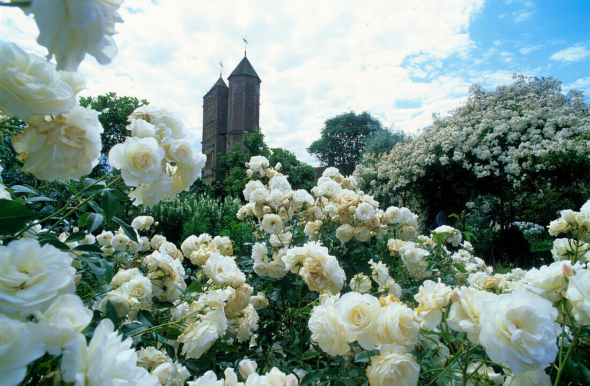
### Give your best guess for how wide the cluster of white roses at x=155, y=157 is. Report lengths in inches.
roughly 7.2 inches

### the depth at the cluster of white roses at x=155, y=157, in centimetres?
The depth is 65.7 centimetres.

